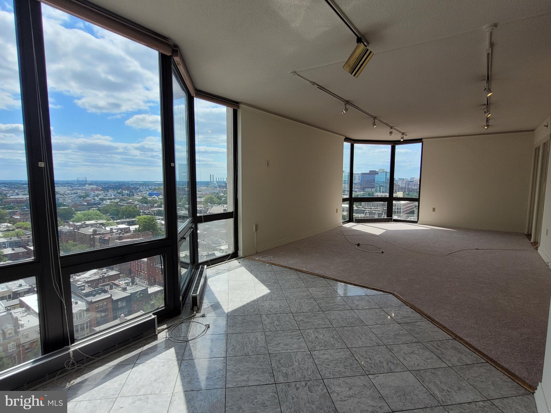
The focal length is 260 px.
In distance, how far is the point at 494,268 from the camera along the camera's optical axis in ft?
12.7

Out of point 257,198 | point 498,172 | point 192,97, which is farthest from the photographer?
point 498,172

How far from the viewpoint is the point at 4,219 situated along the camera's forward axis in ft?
4.94

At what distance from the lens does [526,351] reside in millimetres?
1993

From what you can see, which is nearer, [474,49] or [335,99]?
[474,49]

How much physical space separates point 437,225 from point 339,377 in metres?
7.05

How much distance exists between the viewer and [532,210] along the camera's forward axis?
6133 mm

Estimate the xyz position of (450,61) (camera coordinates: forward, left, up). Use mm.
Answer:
(2533, -1723, 1426)

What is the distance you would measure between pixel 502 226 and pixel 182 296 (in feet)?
25.5

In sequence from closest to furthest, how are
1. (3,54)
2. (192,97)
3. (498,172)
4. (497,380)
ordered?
1. (3,54)
2. (497,380)
3. (192,97)
4. (498,172)

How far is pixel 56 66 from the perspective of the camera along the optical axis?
5.52ft

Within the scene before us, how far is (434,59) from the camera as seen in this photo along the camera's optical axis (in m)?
2.49

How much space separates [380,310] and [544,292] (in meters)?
2.14

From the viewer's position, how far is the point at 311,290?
3115 millimetres

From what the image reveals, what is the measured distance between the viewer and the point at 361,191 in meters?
8.06

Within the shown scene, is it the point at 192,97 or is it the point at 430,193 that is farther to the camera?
the point at 430,193

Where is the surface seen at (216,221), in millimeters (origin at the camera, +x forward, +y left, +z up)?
(4059, 936, -231)

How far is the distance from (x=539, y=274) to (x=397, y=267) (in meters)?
1.89

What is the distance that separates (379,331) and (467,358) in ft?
2.04

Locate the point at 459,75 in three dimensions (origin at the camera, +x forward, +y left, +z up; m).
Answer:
(2.84, -2.04, 1.45)

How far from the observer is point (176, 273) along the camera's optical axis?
249cm

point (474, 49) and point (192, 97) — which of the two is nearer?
point (474, 49)

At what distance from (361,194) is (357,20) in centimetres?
655
